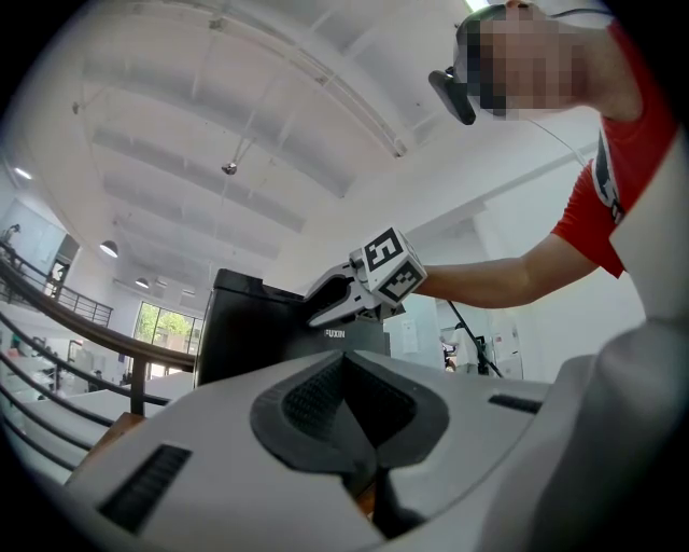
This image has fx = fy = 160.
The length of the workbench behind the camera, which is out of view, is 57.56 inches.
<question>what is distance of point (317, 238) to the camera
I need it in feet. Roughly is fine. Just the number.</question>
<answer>10</answer>
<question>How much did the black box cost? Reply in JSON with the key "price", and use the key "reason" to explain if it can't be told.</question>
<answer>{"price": null, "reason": "The photo does not show what the black box cost."}</answer>
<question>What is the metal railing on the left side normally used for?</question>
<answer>Keeping people from falling</answer>
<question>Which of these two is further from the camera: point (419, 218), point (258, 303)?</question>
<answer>point (419, 218)</answer>
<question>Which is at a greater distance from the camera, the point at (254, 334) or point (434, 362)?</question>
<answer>point (434, 362)</answer>
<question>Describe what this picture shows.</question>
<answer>Someone in a red top holds a gripper with black-and-white square markers against a black box in a bright, white-ceilinged room, seen from a camera mounted on another gripper.</answer>
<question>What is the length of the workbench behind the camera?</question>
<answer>57.56 inches</answer>
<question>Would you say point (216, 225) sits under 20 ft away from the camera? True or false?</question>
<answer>true</answer>
